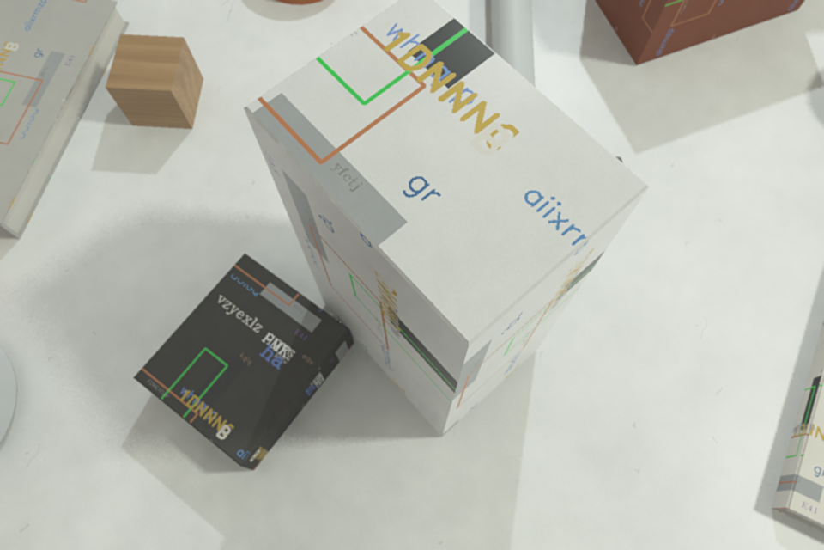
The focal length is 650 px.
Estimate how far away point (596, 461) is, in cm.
31.8
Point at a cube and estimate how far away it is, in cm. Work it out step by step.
Pixel: (155, 81)
Edges: (108, 78), (202, 83)
Size in pixels = √((202 - 108)² + (83 - 78)²) = 94 px
Actual size ≈ 5.3 cm
Depth = focal length · actual size / size in pixels = 650 · 5.3 / 94 = 36.6 cm
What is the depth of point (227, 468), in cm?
31.7
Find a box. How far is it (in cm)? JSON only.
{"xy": [439, 201], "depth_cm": 17.2}
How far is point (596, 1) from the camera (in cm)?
41.9
